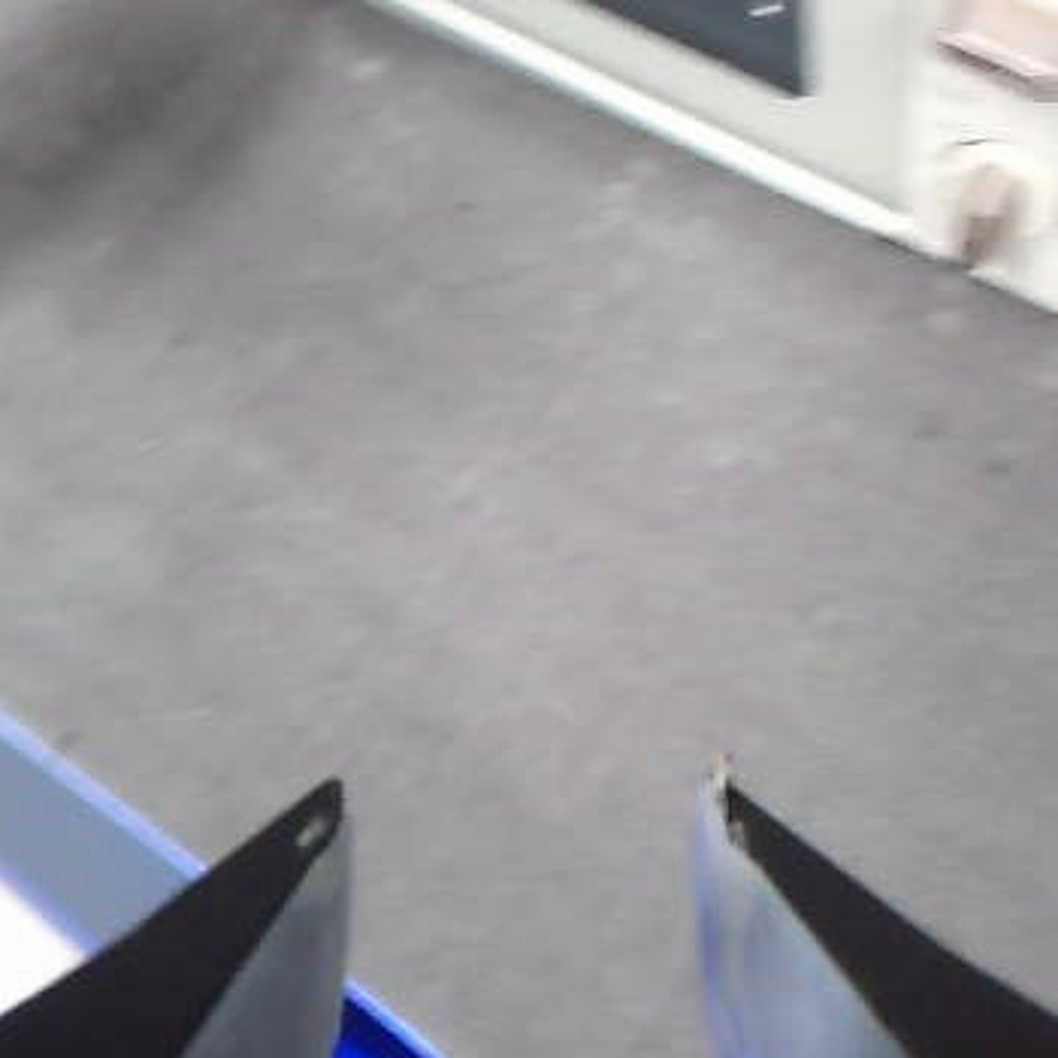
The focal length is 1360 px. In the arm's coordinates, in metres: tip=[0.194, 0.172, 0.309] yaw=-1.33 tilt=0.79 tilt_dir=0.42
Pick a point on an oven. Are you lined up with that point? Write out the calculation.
Oven: at (899, 10)
Where the gripper would land if lowered vertically: (685, 1029)
Offset right in the image ≈ 0.071 m
Offset up in the image ≈ 0.244 m
Image right, in the arm's axes = (cos(yaw), sin(yaw)) = (cos(-1.33), sin(-1.33)) = (0.238, -0.971)
Image up, in the arm's axes = (-sin(yaw), cos(yaw)) = (0.971, 0.238)
Move = offset right × image right + offset up × image up = 0.071 × (0.238, -0.971) + 0.244 × (0.971, 0.238) = (0.254, -0.011) m
Target = tip + move = (0.194, 0.172) + (0.254, -0.011) = (0.448, 0.161) m
Length of the move = √(0.254² + (-0.011)²) = 0.254 m
Lined up (within 0.02 m)? 0.254 ≥ 0.02, so no
